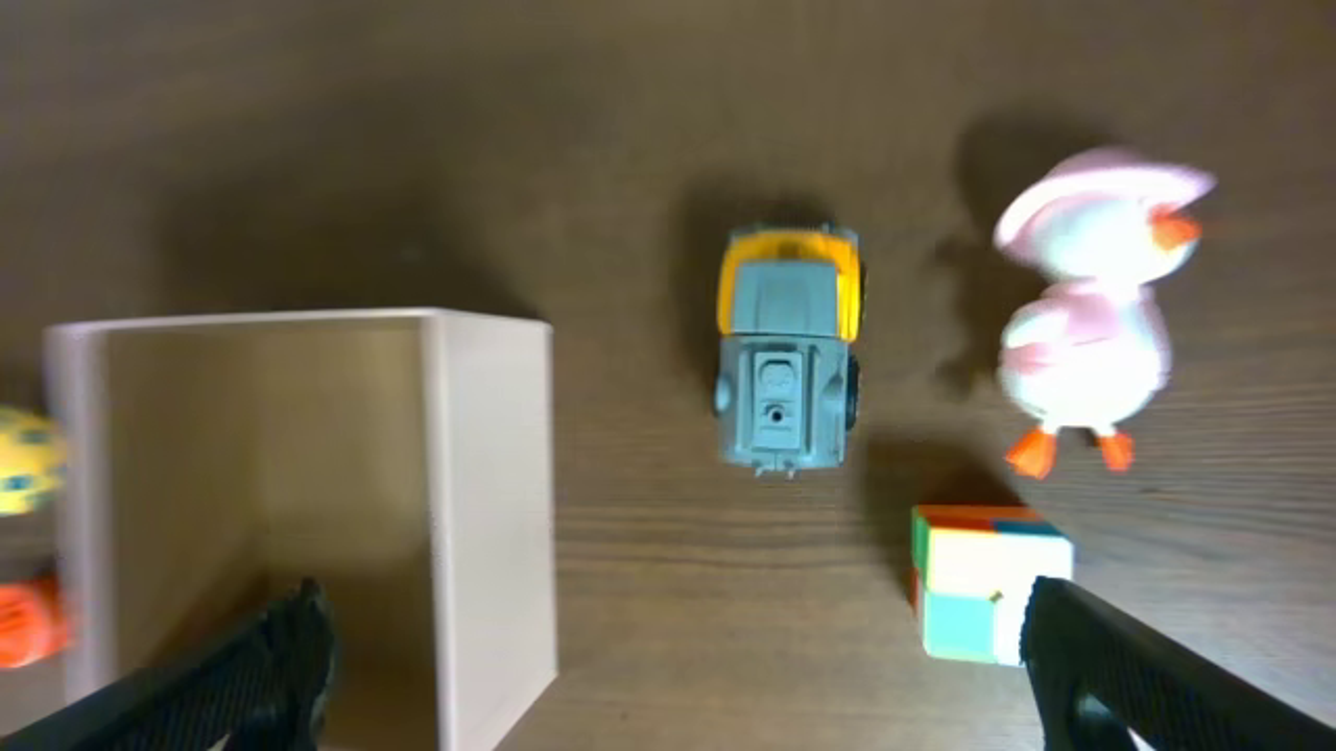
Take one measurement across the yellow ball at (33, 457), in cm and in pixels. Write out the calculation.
True span ≈ 5.8 cm
Edges: (33, 416), (33, 510)
Span in pixels = 510 - 416 = 94 px
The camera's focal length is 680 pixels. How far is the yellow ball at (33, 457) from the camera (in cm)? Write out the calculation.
Depth = focal length × true span / span in pixels = 680 × 5.8 / 94 = 42.0 cm
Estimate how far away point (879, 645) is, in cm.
31.4
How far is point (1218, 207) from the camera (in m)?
0.279
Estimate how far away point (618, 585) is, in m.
0.344
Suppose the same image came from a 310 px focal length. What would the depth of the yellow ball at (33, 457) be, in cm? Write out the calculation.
Depth = focal length × true span / span in pixels = 310 × 5.8 / 94 = 19.1 cm
